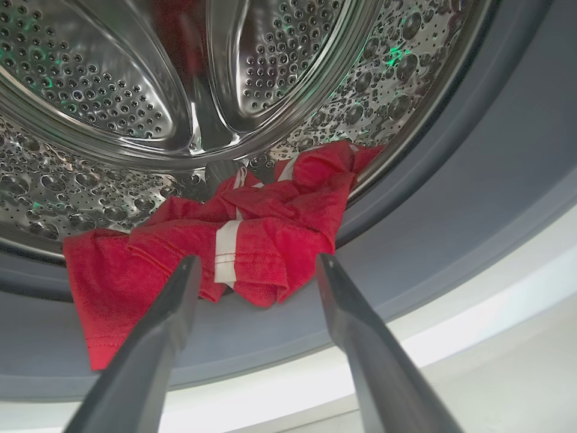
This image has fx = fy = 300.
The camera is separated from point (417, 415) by 5.5 cm.
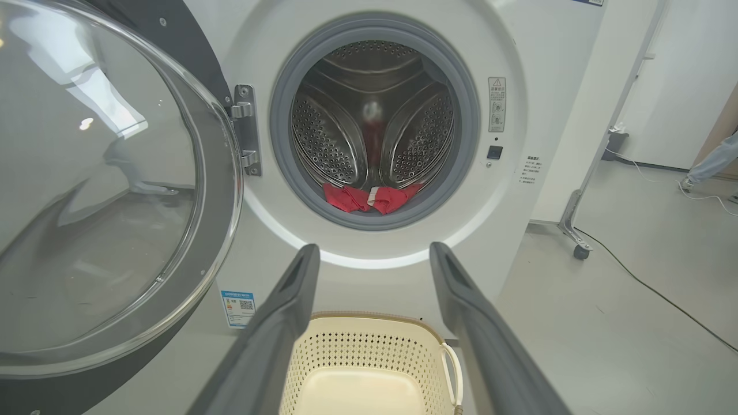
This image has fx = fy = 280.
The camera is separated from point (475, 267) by 51.8 cm.
